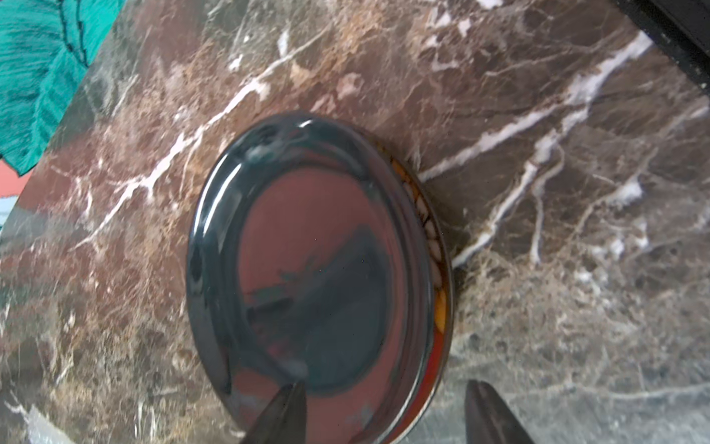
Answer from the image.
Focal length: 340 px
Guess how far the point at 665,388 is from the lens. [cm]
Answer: 11.2 centimetres
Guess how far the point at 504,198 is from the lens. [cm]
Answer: 14.0 centimetres
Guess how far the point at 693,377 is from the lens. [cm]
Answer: 10.8 centimetres
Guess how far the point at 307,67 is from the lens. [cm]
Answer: 19.5 centimetres
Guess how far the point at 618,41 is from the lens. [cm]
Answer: 11.8 centimetres
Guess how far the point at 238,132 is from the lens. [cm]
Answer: 22.5 centimetres
